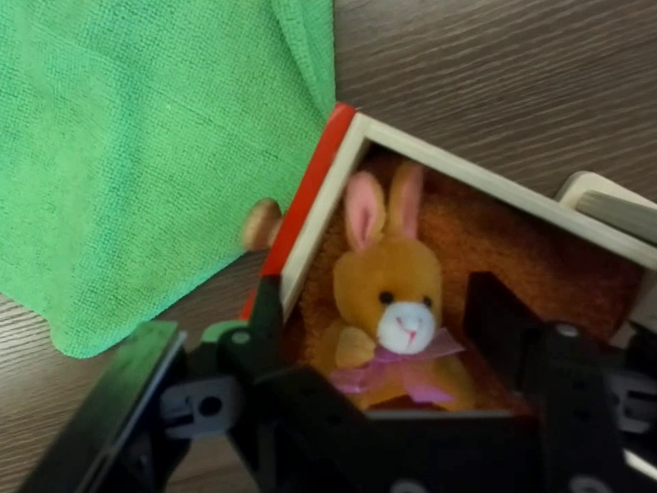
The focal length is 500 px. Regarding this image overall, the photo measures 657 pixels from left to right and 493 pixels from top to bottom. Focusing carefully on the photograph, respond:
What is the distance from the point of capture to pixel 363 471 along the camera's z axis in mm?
73

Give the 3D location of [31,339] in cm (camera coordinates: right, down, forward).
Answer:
(-17.4, 5.5, 28.3)

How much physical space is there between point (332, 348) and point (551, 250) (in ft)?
0.270

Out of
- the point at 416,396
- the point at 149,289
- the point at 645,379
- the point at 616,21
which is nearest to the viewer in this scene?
the point at 645,379

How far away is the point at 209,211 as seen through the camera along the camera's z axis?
0.246m

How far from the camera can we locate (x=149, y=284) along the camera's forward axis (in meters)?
0.253

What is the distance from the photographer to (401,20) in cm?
22.4

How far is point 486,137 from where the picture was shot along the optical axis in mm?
234

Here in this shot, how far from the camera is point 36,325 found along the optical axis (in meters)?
0.280

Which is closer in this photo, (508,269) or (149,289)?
(508,269)

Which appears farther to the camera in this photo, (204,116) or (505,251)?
(204,116)

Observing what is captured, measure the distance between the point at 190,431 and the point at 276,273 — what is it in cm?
6.9

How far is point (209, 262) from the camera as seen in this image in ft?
0.816

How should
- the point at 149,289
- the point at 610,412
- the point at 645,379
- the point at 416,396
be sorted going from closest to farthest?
the point at 610,412 < the point at 645,379 < the point at 416,396 < the point at 149,289

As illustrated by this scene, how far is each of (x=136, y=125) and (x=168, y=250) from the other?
2.50 inches

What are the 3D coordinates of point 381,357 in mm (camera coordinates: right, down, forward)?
(18, 37, 172)

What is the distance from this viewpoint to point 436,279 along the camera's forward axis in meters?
0.175

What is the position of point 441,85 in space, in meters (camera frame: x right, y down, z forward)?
(0.050, -0.073, 0.230)

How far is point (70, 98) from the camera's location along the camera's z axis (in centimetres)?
24.0

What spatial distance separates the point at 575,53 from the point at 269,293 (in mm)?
173

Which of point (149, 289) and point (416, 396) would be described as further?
point (149, 289)

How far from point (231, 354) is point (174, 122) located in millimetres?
159

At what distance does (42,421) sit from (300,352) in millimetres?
211
